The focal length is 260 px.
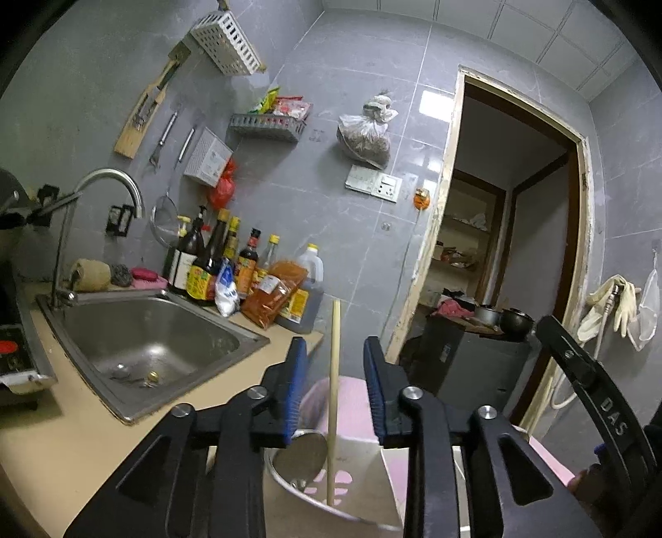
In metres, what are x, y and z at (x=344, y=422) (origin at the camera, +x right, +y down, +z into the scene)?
(0.018, 0.204, 0.322)

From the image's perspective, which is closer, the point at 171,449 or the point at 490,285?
the point at 171,449

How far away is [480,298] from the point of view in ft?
5.948

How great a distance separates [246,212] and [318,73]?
0.657 meters

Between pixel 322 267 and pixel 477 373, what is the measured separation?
94.2 cm

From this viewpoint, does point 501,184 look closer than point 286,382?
No

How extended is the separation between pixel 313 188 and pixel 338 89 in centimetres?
44.5

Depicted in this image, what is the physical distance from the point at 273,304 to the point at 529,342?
1314mm

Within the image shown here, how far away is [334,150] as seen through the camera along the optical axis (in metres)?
0.778

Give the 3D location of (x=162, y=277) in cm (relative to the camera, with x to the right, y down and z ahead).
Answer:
(-53.3, -0.6, 67.1)

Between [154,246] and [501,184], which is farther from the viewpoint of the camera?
[501,184]

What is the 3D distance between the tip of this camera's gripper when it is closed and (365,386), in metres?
0.372

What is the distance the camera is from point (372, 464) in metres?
0.124

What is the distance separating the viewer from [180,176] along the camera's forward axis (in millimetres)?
620

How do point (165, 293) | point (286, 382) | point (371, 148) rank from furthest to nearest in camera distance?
point (371, 148), point (165, 293), point (286, 382)

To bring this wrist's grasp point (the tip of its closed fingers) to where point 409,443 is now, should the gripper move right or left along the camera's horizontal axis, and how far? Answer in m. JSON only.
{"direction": "right", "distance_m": 0.025}

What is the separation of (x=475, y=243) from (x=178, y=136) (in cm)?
221.7

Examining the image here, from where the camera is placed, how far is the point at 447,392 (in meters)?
1.069

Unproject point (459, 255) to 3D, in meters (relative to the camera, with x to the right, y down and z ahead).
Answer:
(1.079, -0.202, 1.967)

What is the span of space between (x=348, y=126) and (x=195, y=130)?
1.547 ft

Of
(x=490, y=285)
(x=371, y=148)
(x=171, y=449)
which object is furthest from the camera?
(x=490, y=285)

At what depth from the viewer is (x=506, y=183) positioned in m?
1.746

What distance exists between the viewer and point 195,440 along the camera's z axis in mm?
62

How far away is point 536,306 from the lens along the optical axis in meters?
1.105

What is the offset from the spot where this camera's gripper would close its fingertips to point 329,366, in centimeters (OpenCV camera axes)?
(-1.0, 24.3, 64.8)

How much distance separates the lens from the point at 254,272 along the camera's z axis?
76.2 cm

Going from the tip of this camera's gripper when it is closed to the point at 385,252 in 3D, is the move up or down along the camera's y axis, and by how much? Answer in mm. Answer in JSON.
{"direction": "up", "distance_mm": 116}
